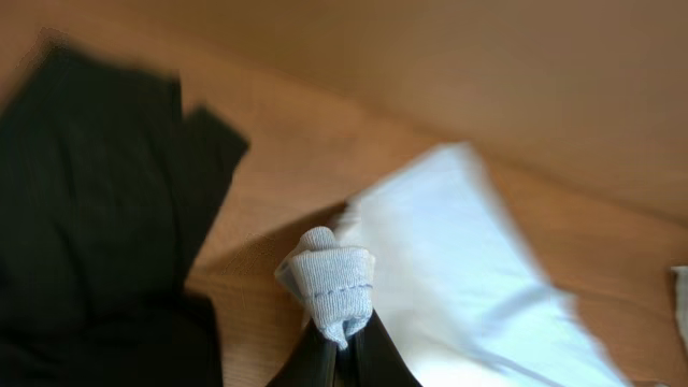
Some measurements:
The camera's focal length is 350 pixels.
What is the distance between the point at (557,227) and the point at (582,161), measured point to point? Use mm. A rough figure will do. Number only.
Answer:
103
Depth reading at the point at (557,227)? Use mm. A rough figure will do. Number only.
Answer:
515
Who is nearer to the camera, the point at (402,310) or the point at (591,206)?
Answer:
point at (402,310)
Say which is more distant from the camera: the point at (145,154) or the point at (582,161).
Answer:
point at (582,161)
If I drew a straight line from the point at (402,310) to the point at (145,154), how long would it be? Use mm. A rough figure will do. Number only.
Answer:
337
